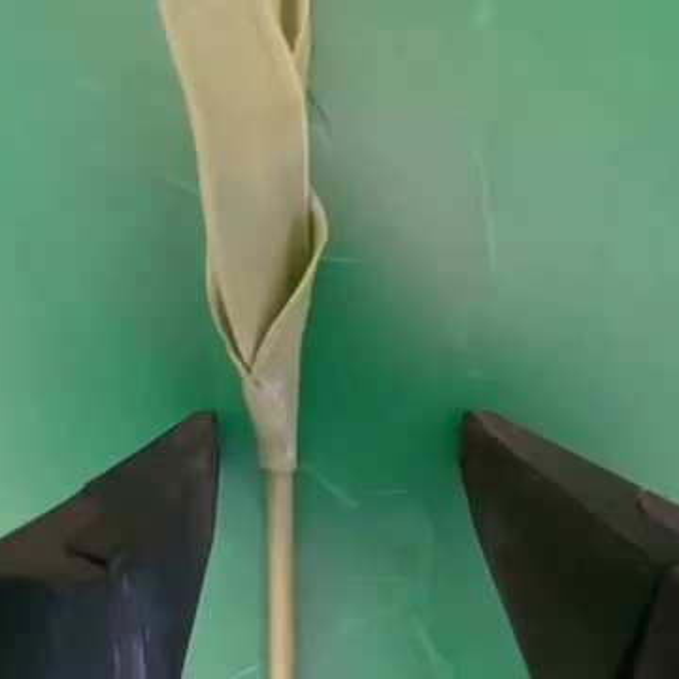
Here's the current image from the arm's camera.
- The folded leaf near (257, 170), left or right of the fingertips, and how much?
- Left by 1.5 cm.
